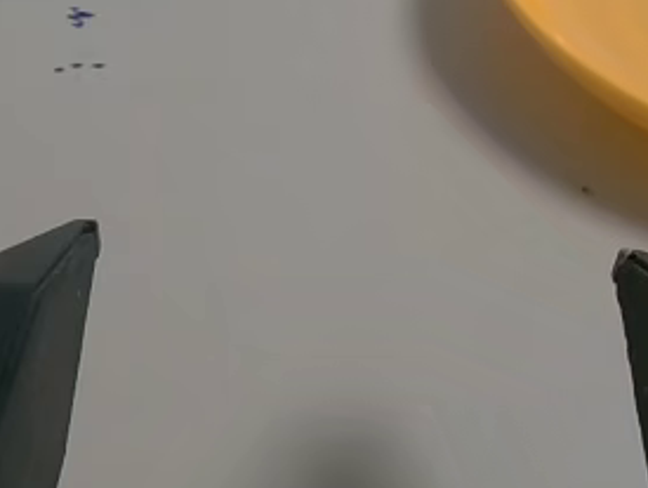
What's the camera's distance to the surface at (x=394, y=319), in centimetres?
~18.8 centimetres
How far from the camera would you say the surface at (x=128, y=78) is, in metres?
~0.250 metres
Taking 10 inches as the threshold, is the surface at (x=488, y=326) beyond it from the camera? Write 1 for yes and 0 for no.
0
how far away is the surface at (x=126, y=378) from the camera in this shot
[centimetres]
~18.4 centimetres
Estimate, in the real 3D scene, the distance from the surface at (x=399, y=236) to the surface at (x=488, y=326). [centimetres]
~3.0 centimetres
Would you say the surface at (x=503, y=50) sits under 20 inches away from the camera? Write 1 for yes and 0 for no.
1
